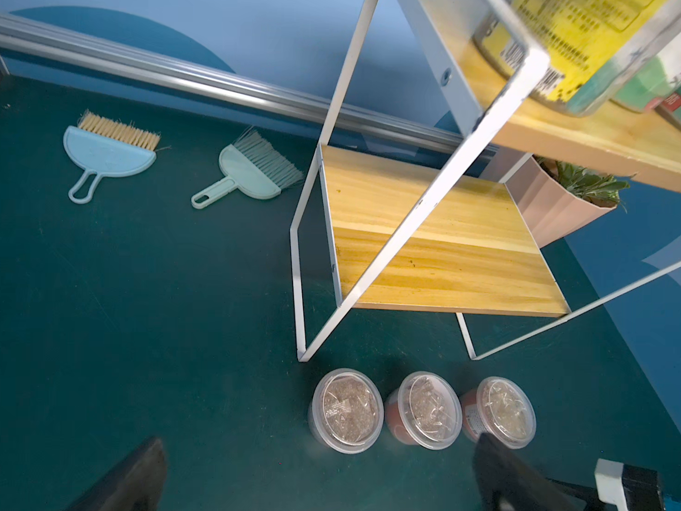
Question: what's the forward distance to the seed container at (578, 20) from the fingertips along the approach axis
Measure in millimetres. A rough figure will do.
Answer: Roughly 101 mm

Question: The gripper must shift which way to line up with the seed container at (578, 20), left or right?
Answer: Right

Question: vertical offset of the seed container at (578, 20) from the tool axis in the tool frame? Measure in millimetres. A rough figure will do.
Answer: Up 115 mm

